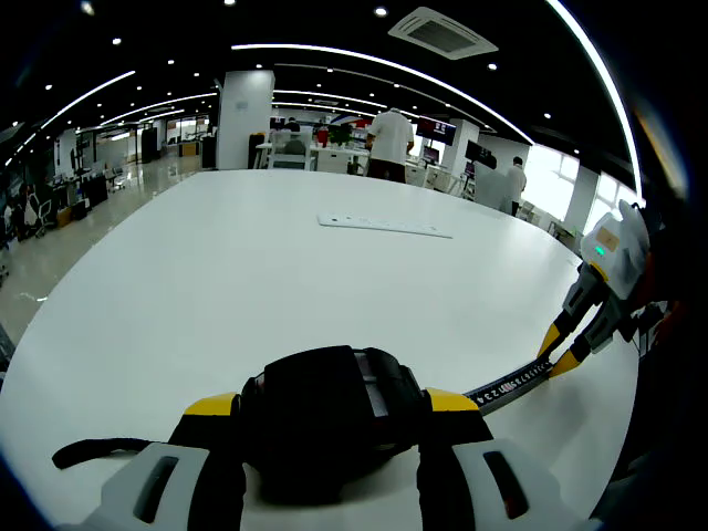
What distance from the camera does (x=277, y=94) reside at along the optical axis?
4.78 m

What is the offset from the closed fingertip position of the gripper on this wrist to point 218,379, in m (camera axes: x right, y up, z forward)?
(-0.094, -0.017, 0.027)

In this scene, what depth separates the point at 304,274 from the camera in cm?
26.1

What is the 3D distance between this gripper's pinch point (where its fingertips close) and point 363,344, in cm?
7.8

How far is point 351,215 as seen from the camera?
43.1 cm

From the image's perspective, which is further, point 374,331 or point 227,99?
point 227,99

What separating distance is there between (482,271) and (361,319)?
0.24 metres

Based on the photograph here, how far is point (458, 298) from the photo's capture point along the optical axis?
0.26 metres

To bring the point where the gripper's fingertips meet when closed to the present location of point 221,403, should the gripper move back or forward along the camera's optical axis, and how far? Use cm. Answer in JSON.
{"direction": "back", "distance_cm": 3.8}

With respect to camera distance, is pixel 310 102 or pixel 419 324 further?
pixel 310 102

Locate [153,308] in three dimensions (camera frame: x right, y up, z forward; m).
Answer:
(-0.192, -0.031, 0.181)

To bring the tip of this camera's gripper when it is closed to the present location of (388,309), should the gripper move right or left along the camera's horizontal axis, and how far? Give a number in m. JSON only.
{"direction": "right", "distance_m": 0.044}

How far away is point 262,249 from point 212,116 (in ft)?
20.01

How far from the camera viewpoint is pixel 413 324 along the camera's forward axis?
218 millimetres

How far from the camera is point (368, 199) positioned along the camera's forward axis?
540 millimetres

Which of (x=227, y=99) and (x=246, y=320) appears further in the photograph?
(x=227, y=99)

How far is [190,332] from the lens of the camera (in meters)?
0.17

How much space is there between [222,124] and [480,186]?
486.1cm

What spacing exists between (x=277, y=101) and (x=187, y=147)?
270.3cm

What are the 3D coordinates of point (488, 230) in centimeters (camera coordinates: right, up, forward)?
(38.8, 12.4, 52.6)

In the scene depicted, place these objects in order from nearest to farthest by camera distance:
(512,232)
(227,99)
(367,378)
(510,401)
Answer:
(367,378) → (510,401) → (512,232) → (227,99)

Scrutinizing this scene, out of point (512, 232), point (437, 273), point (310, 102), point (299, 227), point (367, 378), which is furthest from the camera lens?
point (310, 102)

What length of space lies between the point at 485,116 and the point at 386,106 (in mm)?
2703

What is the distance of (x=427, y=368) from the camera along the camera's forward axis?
0.579 feet

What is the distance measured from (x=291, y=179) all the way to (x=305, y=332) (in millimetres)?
550

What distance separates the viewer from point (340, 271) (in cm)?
27.5

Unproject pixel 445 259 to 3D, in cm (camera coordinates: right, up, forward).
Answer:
(16.2, 2.8, 34.2)
